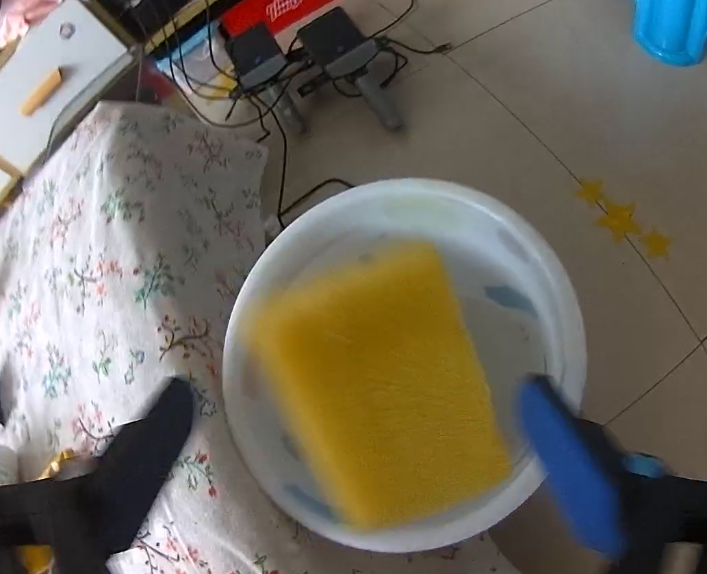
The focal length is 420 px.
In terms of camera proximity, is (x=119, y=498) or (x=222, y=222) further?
(x=222, y=222)

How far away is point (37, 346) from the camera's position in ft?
0.936

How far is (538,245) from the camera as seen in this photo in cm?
17.9

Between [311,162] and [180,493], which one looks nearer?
[180,493]

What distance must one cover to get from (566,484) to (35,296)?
1.347ft

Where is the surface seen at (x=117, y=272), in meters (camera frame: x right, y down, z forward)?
(-0.168, -0.008, 0.266)

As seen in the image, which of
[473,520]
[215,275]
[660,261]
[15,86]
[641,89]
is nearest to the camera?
[473,520]

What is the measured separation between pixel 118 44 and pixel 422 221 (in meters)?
0.719

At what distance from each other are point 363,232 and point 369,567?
0.675ft

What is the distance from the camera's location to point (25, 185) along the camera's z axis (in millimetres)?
728

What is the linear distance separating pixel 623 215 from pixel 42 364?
0.647m

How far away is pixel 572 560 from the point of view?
359 millimetres

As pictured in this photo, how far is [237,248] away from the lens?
399 mm

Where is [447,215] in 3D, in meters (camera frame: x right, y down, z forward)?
(0.051, -0.039, 0.222)

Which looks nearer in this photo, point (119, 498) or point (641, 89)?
point (119, 498)

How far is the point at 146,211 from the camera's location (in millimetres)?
291

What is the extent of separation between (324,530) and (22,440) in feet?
0.942

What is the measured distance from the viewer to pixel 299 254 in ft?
0.802

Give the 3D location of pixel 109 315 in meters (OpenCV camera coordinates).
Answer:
(-0.168, 0.021, 0.256)

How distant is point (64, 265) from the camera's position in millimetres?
299

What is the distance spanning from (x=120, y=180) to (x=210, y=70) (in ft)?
1.982

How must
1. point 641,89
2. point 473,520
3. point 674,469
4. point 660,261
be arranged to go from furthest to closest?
point 641,89, point 660,261, point 674,469, point 473,520

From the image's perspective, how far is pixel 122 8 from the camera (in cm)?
56.1
